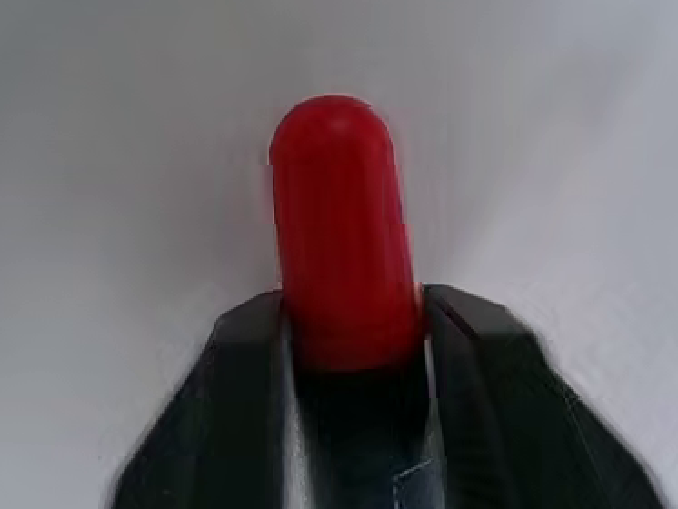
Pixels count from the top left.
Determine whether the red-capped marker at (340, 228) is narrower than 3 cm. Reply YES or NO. YES
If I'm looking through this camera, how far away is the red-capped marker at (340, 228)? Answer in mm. It's roughly 87 mm from the lens.
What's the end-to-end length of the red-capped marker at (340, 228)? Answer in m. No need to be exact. Around 0.03 m, longest side.
